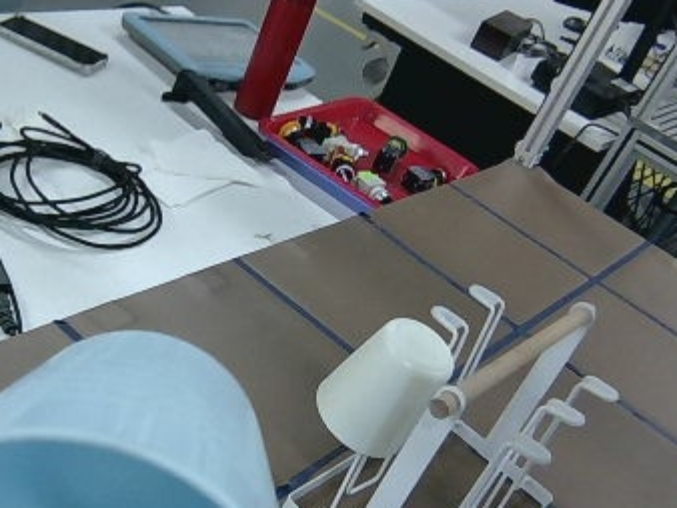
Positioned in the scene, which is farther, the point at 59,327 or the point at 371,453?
the point at 59,327

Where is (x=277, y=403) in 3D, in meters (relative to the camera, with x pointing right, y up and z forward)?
(-0.052, -0.128, 0.789)

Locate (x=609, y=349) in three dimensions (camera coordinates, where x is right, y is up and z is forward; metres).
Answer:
(0.308, -0.110, 1.102)

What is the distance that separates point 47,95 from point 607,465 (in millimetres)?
846

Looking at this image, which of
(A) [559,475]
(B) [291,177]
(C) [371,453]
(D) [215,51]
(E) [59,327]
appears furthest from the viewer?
(D) [215,51]

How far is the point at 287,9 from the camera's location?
1359 mm

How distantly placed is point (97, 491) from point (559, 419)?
1.695ft

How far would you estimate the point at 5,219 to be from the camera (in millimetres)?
973

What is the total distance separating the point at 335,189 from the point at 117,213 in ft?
1.129

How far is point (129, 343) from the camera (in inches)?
7.78

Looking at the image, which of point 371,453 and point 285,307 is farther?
point 285,307

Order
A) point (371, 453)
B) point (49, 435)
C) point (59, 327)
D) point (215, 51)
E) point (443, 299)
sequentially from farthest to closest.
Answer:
point (215, 51), point (443, 299), point (59, 327), point (371, 453), point (49, 435)

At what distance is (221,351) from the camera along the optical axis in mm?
815

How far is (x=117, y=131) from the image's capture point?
1.234 m

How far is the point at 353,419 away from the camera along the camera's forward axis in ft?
2.207

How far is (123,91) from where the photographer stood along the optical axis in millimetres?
1339

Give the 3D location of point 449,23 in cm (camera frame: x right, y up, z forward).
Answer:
(26.7, 56.5, 232.6)

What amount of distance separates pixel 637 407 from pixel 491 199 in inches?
16.18

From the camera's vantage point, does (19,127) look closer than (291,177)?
Yes

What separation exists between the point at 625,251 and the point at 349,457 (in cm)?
72.8

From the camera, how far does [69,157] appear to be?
1119 millimetres

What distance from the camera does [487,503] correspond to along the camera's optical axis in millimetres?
778

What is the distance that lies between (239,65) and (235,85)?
63 millimetres
